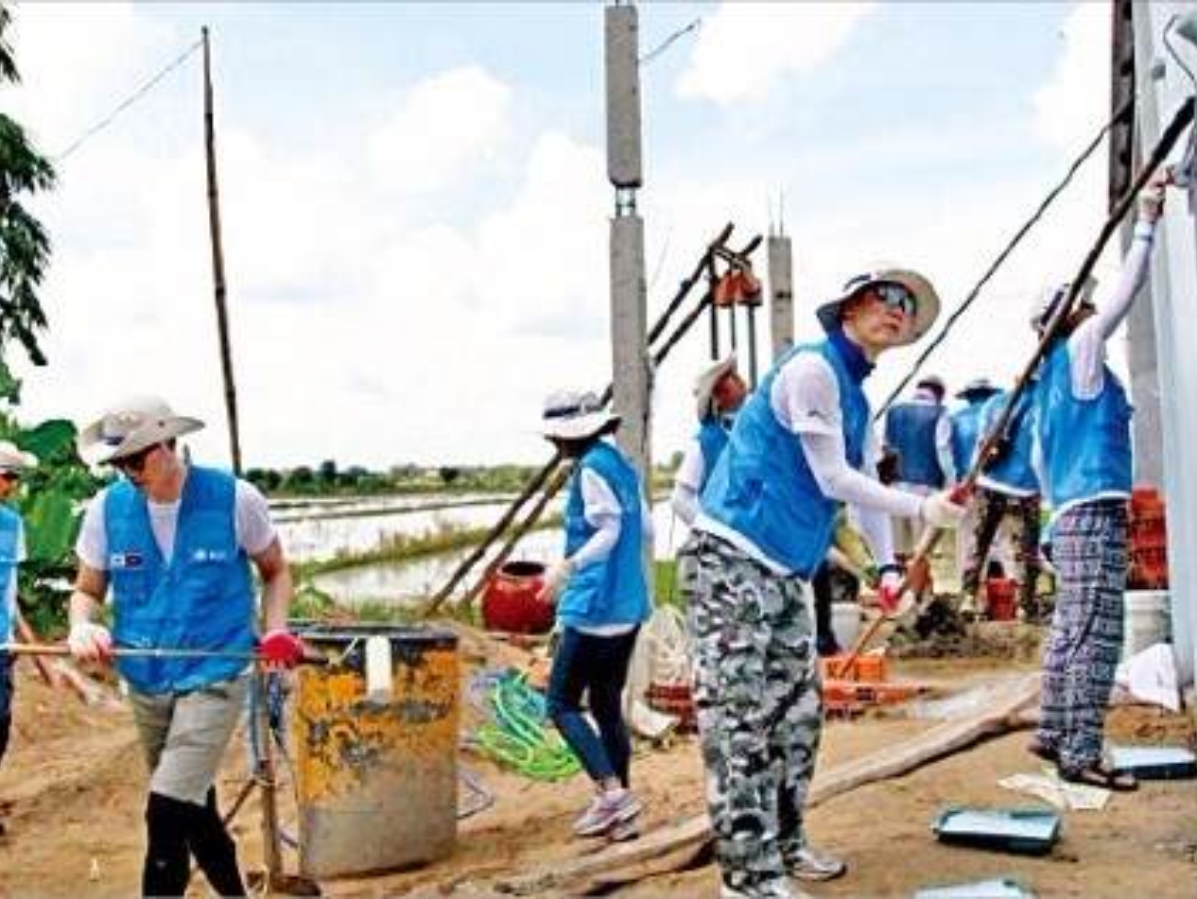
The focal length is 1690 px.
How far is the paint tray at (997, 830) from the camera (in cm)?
530.9
